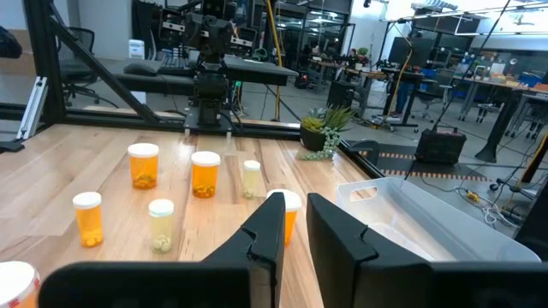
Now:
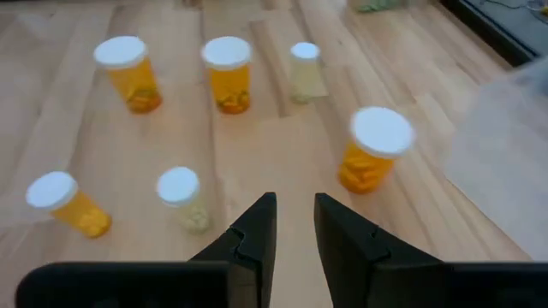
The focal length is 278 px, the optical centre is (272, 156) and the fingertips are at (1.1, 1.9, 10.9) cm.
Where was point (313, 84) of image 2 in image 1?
[258, 188]
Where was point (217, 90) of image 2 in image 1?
[195, 180]
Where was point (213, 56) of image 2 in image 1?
[197, 159]
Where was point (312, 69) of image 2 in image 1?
[257, 176]
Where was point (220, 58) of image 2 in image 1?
[201, 159]
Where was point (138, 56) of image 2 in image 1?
[153, 153]
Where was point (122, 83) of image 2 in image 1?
[136, 167]
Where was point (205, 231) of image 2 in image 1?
[166, 252]
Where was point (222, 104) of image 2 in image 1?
[196, 191]
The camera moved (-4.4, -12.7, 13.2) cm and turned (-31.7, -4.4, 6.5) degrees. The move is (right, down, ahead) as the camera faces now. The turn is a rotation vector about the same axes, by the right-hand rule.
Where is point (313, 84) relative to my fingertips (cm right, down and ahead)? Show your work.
Same point in image 1: (258, 188)
Lens distortion: small
Corrected for the turn = (258, 188) rotated by (31.7, 4.4, -6.5) degrees = (274, 26)
Disparity in y = 26 - 84 = -58 px
Pixels from centre = 26 - 156 = -130 px
Depth = (focal length * move down - pixels from centre * move ahead) / disparity = (278 * (-12.7) - (-130) * 13.2) / (-58) = (-3530.6 - (-1716)) / (-58) = -1814.6 / (-58) = 31.3 cm
Right of the camera = (x - centre x) * depth / focal length = (313 - 272) * 31.3 / 278 = 4.6 cm
Down from the camera = (y - centre y) * depth / focal length = (84 - 156) * 31.3 / 278 = -8.1 cm
Offset = (right, down, depth) - fingertips = (4.6, -8.1, 31.3) - (1.1, 1.9, 10.9) = (3.5, -10.0, 20.4) cm
Between the fingers? no
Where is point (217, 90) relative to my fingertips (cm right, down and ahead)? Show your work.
Same point in image 1: (195, 180)
Lens distortion: small
Corrected for the turn = (195, 180) rotated by (31.7, 4.4, -6.5) degrees = (205, 26)
Disparity in y = 26 - 90 = -64 px
Pixels from centre = 26 - 156 = -130 px
Depth = (focal length * move down - pixels from centre * move ahead) / disparity = (278 * (-12.7) - (-130) * 13.2) / (-64) = (-3530.6 - (-1716)) / (-64) = -1814.6 / (-64) = 28.4 cm
Right of the camera = (x - centre x) * depth / focal length = (217 - 272) * 28.4 / 278 = -5.6 cm
Down from the camera = (y - centre y) * depth / focal length = (90 - 156) * 28.4 / 278 = -6.7 cm
Offset = (right, down, depth) - fingertips = (-5.6, -6.7, 28.4) - (1.1, 1.9, 10.9) = (-6.7, -8.6, 17.5) cm
Between the fingers? no
